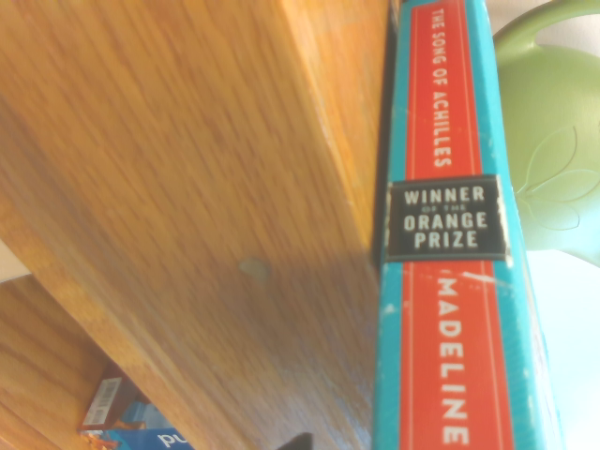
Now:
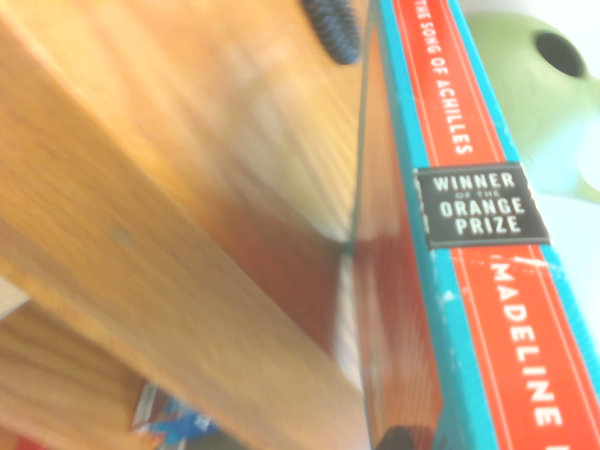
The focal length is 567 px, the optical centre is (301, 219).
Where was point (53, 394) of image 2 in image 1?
[2, 376]
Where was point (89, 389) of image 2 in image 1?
[43, 376]
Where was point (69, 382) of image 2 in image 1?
[23, 365]
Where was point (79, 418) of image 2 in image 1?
[25, 409]
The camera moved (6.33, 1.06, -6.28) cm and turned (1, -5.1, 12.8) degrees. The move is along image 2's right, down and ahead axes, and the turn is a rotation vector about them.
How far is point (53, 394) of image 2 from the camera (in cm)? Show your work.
Match in image 1: (2, 376)
Lens distortion: small
Corrected for the turn = (2, 376) rotated by (-1, 5.1, -12.8) degrees = (103, 435)
Disparity in x = 103 - 53 = 50 px
Pixels from centre = 103 - 301 = -198 px
Depth = (focal length × move right - pixels from centre × move ahead) / disparity = (567 × 6.33 - (-198) × (-6.28)) / 50 = (3589.11 - 1243.44) / 50 = 2345.67 / 50 = 46.9 cm
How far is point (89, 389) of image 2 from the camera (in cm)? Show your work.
Match in image 1: (43, 376)
Lens distortion: small
Corrected for the turn = (43, 376) rotated by (-1, 5.1, -12.8) degrees = (141, 428)
Disparity in x = 141 - 89 = 52 px
Pixels from centre = 141 - 301 = -160 px
Depth = (focal length × move right - pixels from centre × move ahead) / disparity = (567 × 6.33 - (-160) × (-6.28)) / 52 = (3589.11 - 1004.8) / 52 = 2584.31 / 52 = 49.7 cm
